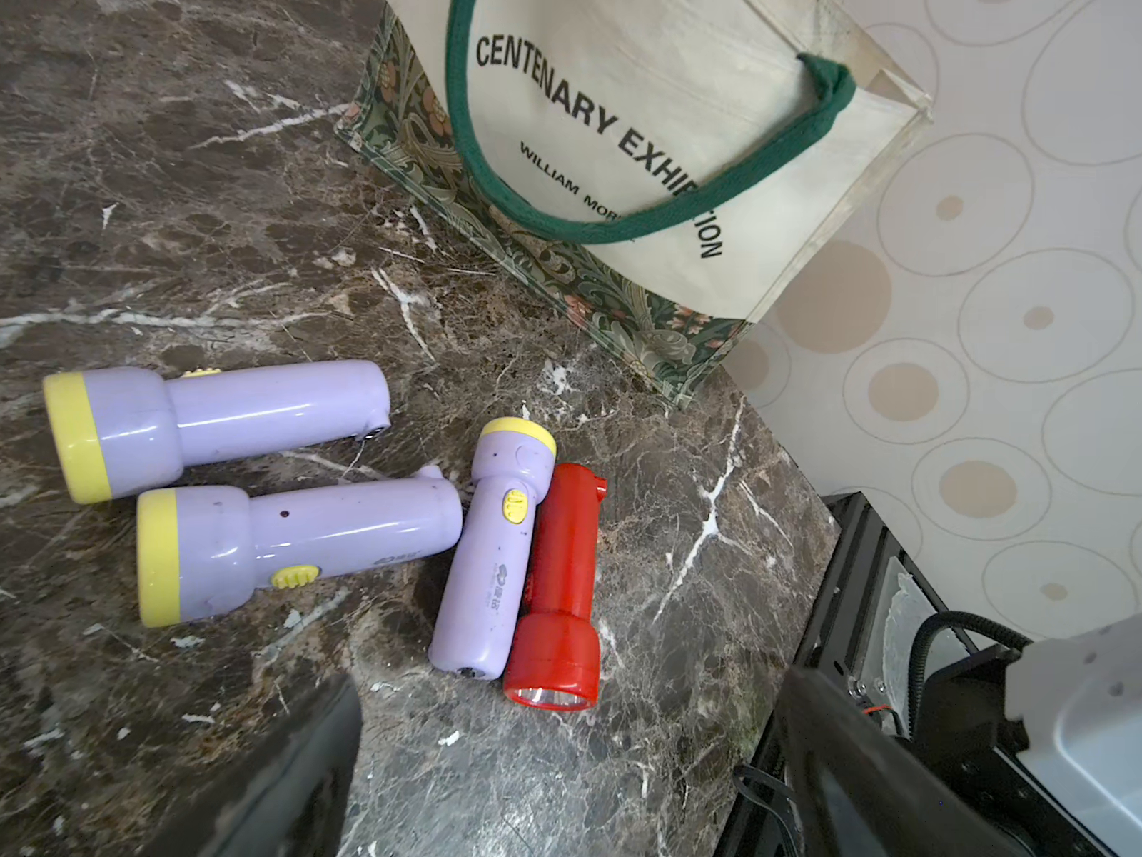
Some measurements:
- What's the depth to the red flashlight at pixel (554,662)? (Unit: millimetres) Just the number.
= 218
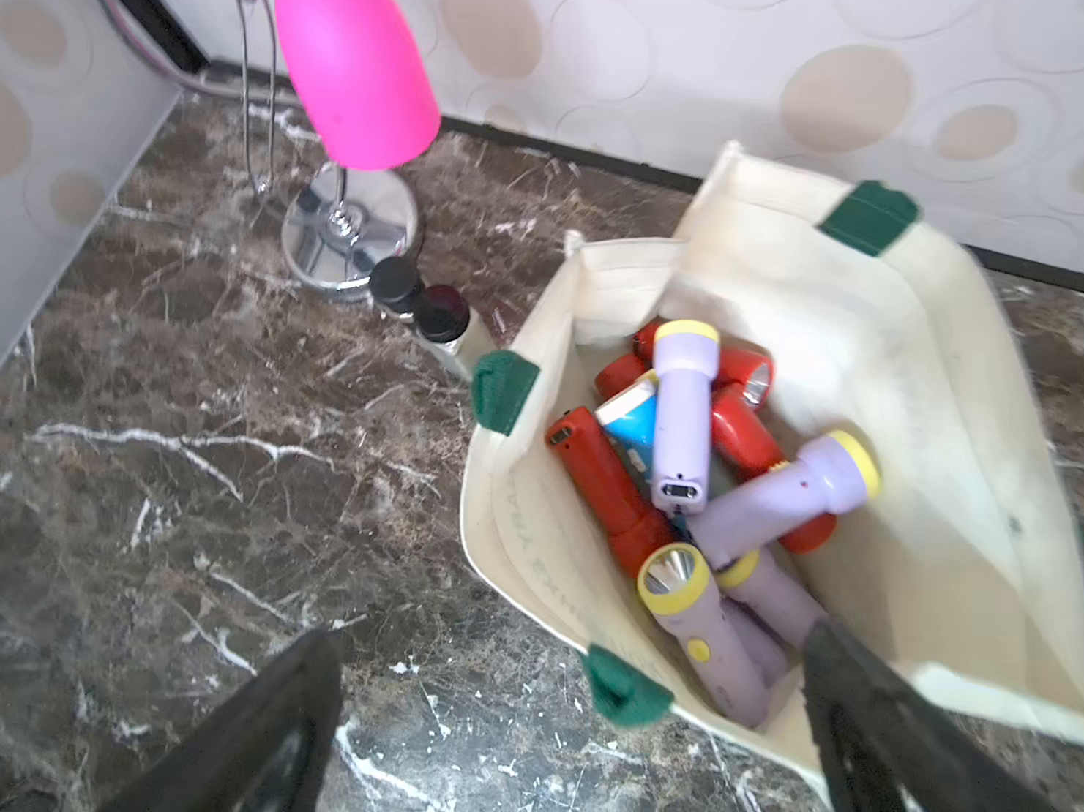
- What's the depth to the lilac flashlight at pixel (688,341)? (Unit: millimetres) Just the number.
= 346
